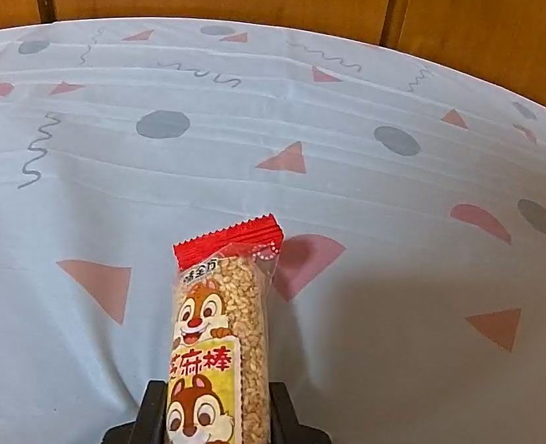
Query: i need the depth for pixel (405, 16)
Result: 14.9 inches
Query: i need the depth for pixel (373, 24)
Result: 15.4 inches
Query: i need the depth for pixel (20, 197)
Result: 6.7 inches
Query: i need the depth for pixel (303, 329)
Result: 5.6 inches
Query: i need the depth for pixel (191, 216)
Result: 6.9 inches
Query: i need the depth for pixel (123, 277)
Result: 5.7 inches
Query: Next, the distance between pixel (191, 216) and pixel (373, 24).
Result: 13.2 inches
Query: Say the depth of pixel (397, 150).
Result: 9.4 inches
